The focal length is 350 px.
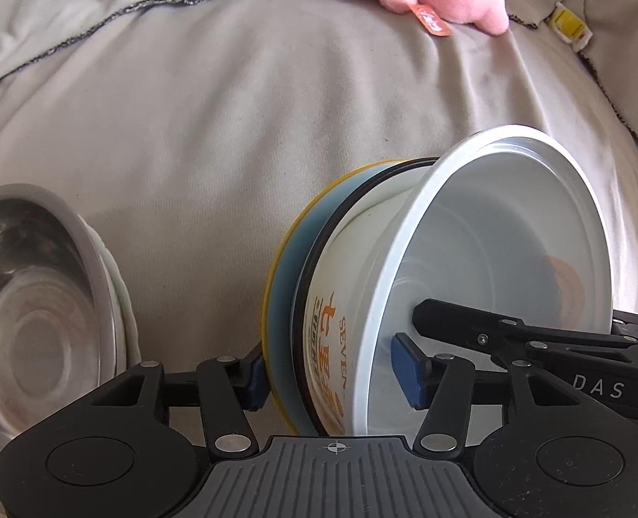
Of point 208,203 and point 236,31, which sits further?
point 236,31

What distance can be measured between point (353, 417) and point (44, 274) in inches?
7.81

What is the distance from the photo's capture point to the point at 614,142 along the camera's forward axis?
0.342 metres

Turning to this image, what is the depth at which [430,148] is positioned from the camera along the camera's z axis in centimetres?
25.6

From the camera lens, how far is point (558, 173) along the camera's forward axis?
0.107 metres

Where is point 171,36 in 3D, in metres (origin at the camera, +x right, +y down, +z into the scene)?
(-0.139, -0.206, 0.255)

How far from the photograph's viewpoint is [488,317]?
12.7 centimetres

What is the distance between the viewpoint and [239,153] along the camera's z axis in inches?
8.96

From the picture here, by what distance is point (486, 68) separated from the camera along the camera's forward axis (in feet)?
1.001

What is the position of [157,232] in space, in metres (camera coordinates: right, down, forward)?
(-0.102, -0.016, 0.204)

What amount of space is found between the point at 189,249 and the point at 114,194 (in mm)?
71

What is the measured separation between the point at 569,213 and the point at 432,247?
6.3 cm

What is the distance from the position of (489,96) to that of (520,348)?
0.918ft

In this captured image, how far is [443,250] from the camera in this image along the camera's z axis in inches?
5.83

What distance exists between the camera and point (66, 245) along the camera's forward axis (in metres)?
0.144

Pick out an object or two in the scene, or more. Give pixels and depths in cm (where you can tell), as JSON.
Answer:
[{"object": "grey covered sofa", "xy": [241, 113], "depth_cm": 23.7}, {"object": "steel bowl", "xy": [21, 313]}, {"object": "white patterned dish", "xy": [116, 304]}, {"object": "printed bowl", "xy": [330, 351]}, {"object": "white bowl", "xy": [512, 238], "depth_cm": 13.6}]

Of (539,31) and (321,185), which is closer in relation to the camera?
(321,185)

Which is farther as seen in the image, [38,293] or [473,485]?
[38,293]
